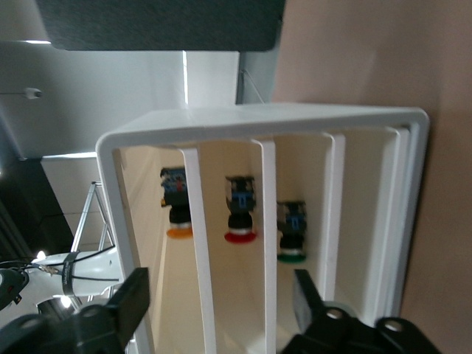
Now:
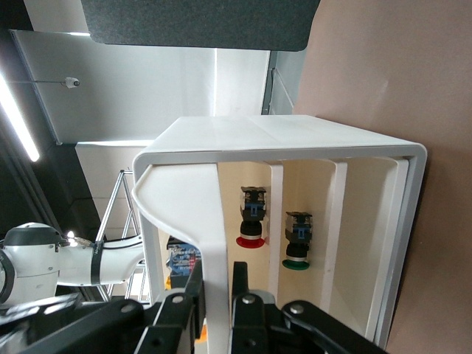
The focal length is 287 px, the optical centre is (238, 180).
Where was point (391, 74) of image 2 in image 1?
[379, 44]
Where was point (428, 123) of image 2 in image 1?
[425, 89]
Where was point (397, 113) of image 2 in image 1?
[388, 84]
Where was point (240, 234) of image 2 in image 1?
[228, 230]
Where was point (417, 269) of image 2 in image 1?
[426, 249]
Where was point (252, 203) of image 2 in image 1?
[240, 193]
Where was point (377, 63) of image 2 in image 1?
[362, 36]
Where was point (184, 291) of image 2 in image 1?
on the gripper
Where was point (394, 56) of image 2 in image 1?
[381, 24]
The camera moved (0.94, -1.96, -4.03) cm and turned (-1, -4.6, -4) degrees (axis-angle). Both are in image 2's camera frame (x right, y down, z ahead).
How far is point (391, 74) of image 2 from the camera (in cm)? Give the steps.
Same point in image 1: (379, 44)
Lens distortion: small
Without the rotation = (379, 44) rotated by (1, 4.6, 4) degrees = (420, 43)
Parallax in y = 43 - 74 = -31 px
Pixels from centre = 43 - 180 = -137 px
Depth = (focal length · move down - pixels from centre · move ahead) / parallax = (287 · (-1.96) - (-137) · (-4.03)) / (-31) = (-562.52 - 552.11) / (-31) = -1114.63 / (-31) = 36.0 cm
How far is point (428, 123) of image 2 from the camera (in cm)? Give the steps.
Same point in image 1: (425, 89)
Lens distortion: small
Without the rotation = (425, 89) rotated by (1, 4.6, 4) degrees = (468, 93)
Parallax in x = 468 - 428 = 40 px
Pixels from centre = 468 - 238 = 230 px
Depth = (focal length · move right - pixels from centre · move ahead) / parallax = (287 · 0.94 - 230 · (-4.03)) / 40 = (269.78 - (-926.9)) / 40 = 1196.68 / 40 = 29.9 cm
